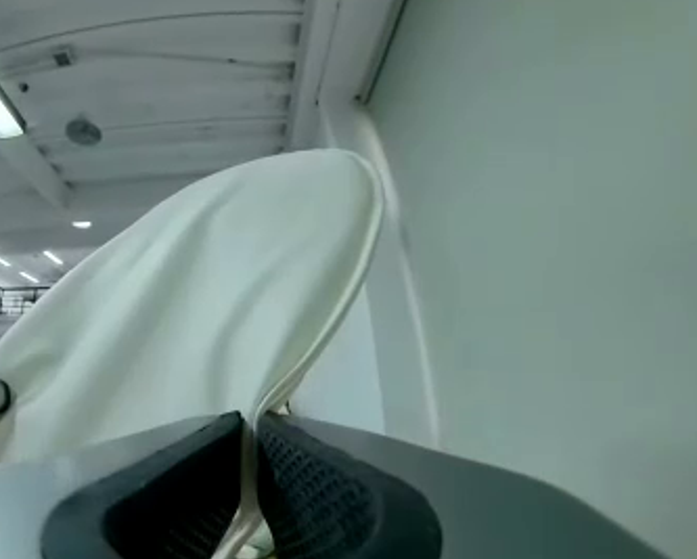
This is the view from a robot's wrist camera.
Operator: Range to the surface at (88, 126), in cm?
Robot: Roughly 106.5 cm.
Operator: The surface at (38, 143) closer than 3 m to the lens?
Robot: Yes.
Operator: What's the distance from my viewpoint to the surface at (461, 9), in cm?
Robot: Roughly 74.8 cm.
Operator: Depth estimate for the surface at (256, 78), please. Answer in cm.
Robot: Roughly 149.9 cm.
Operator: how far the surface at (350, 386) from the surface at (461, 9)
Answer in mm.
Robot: Roughly 1404 mm.
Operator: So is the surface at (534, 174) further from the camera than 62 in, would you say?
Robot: No.
